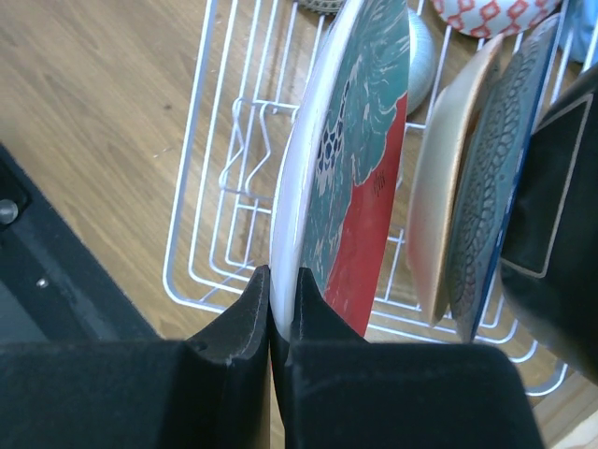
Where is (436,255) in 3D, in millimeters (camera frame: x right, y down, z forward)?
(70, 15, 189)

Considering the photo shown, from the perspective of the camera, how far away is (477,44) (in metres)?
0.35

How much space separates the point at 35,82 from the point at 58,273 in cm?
23.8

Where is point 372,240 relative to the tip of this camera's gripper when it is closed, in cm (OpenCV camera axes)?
(4.7, -1.1, 6.6)

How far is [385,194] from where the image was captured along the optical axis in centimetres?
21.7

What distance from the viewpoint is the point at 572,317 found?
186mm

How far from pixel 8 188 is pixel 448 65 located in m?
0.53

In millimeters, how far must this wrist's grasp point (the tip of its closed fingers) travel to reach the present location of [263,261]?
260

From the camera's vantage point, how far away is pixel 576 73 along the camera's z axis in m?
0.33

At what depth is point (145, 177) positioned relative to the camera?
427 mm

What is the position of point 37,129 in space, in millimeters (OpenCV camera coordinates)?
(-328, -121, 451)

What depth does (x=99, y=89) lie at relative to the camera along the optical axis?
0.43 meters

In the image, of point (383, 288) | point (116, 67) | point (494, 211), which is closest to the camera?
point (494, 211)

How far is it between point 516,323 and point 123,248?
439mm

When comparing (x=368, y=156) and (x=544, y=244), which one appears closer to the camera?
(x=368, y=156)

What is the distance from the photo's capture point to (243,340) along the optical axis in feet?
0.25

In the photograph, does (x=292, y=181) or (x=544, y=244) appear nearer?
(x=292, y=181)

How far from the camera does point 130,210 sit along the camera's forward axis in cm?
43.4

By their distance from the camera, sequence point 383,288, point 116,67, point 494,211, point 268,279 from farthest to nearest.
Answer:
1. point 116,67
2. point 383,288
3. point 494,211
4. point 268,279

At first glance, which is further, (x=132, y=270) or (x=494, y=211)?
(x=132, y=270)

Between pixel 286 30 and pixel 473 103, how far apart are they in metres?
0.27

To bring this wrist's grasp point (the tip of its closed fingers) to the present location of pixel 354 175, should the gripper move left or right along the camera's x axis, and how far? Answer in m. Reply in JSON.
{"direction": "right", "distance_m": 0.030}

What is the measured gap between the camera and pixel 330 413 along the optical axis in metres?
0.03

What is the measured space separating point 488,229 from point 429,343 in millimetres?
151

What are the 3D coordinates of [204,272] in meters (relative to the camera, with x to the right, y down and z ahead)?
(-0.112, 0.053, 0.422)

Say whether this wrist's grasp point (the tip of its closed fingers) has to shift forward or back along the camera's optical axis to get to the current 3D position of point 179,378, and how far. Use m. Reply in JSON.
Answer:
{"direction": "back", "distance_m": 0.113}

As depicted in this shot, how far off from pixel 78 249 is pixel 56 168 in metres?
0.10
